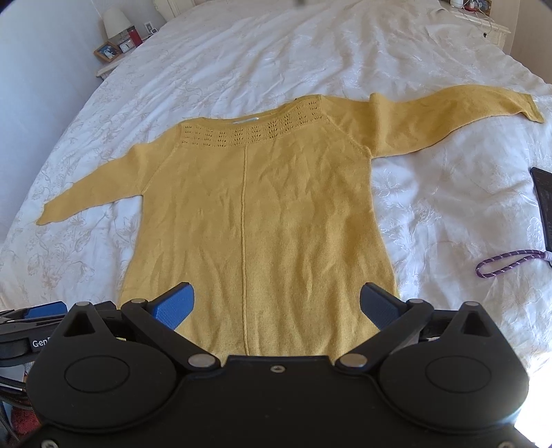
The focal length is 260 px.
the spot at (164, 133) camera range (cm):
51.7
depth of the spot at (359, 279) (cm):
29.8
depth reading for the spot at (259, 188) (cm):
39.7
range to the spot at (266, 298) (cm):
31.9
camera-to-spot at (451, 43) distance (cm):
51.4
